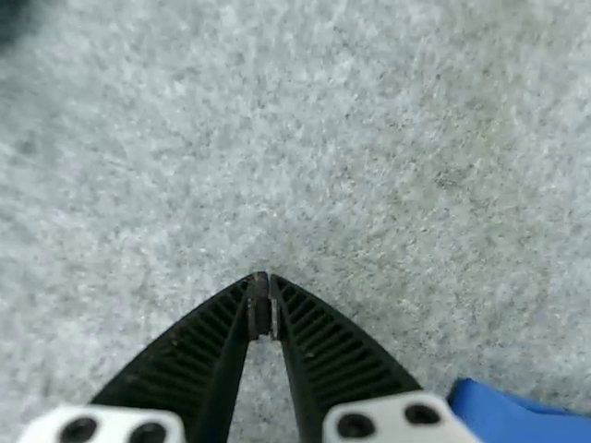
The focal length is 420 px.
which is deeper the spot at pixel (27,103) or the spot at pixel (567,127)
spot at pixel (567,127)
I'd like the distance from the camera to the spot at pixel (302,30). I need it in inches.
4
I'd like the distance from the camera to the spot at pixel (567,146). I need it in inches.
5
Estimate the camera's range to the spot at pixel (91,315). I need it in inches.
5
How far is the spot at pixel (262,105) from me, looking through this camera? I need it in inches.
5
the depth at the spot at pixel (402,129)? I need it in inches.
5
